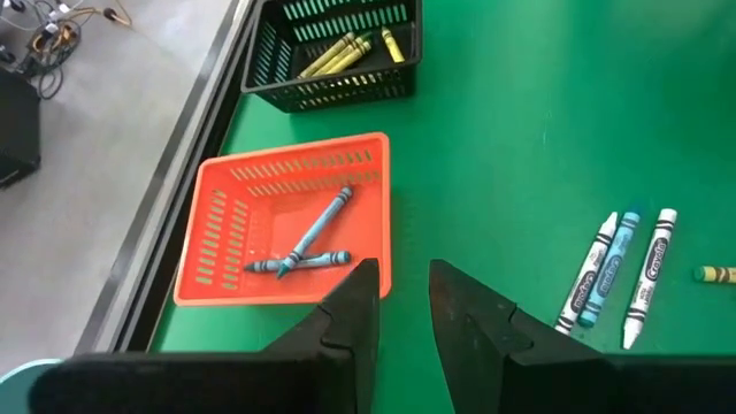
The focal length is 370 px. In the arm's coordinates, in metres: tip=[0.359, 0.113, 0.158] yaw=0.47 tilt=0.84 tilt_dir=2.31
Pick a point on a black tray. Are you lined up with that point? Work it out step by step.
Black tray: pixel (334, 81)
Where the gripper would land if lowered straight down: (456, 338)
Offset right in the picture ≈ -0.076 m
Offset up in the picture ≈ 0.200 m
Picture right, in the arm's axes = (cos(yaw), sin(yaw)) = (cos(0.47), sin(0.47)) = (0.892, 0.453)
Picture up, in the arm's axes = (-sin(yaw), cos(yaw)) = (-0.453, 0.892)
Move = offset right · picture right + offset up · picture up = -0.076 · (0.892, 0.453) + 0.200 · (-0.453, 0.892) = (-0.158, 0.144) m
Goal = tip + move = (0.359, 0.113) + (-0.158, 0.144) = (0.201, 0.257) m
Length of the move = √((-0.158)² + 0.144²) = 0.214 m
Lined up (within 0.02 m)? 0.214 ≥ 0.02, so no
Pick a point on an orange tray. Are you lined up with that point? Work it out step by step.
Orange tray: pixel (224, 236)
Where the gripper would land if lowered straight down: (456, 338)
Offset right in the picture ≈ -0.172 m
Offset up in the picture ≈ 0.081 m
Picture right, in the arm's axes = (cos(yaw), sin(yaw)) = (cos(0.47), sin(0.47)) = (0.892, 0.453)
Picture up, in the arm's axes = (-sin(yaw), cos(yaw)) = (-0.453, 0.892)
Move = offset right · picture right + offset up · picture up = -0.172 · (0.892, 0.453) + 0.081 · (-0.453, 0.892) = (-0.190, -0.006) m
Goal = tip + move = (0.359, 0.113) + (-0.190, -0.006) = (0.169, 0.107) m
Length of the move = √((-0.190)² + (-0.006)²) = 0.190 m
Lined up (within 0.02 m)? 0.190 ≥ 0.02, so no
